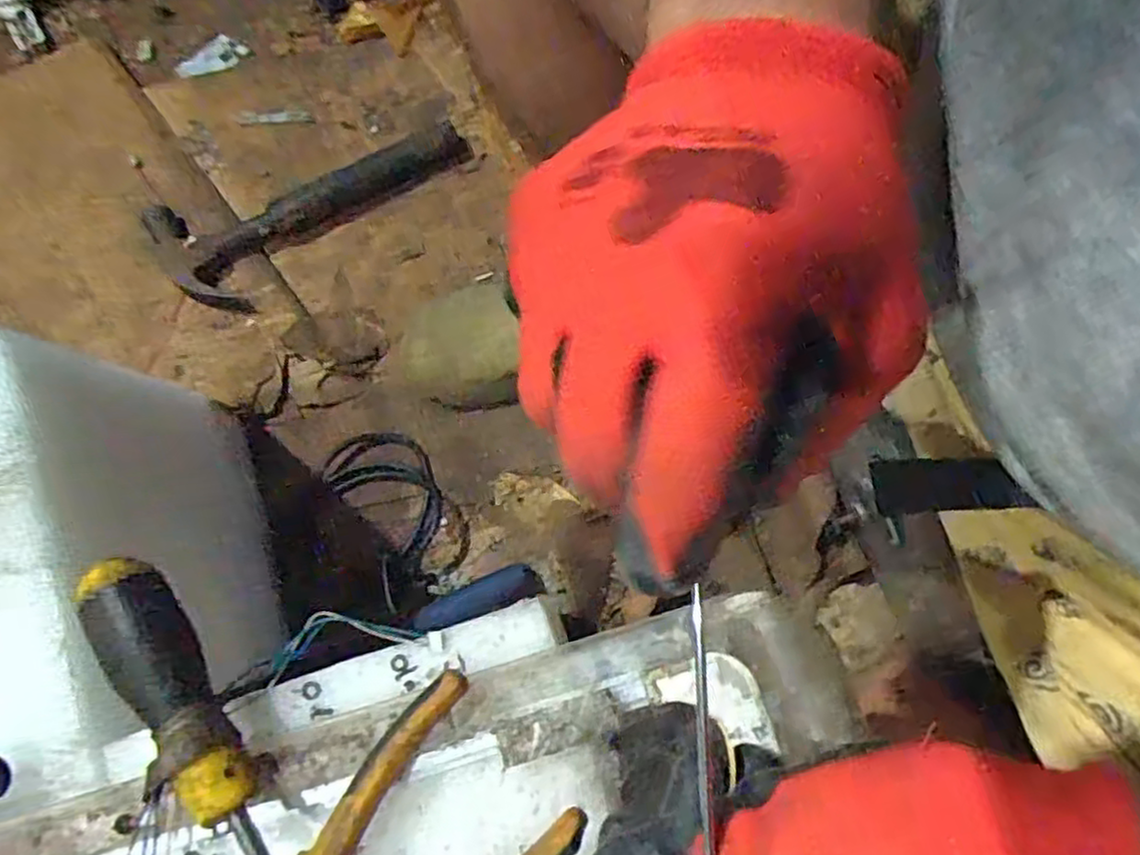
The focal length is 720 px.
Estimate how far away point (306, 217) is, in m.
0.671
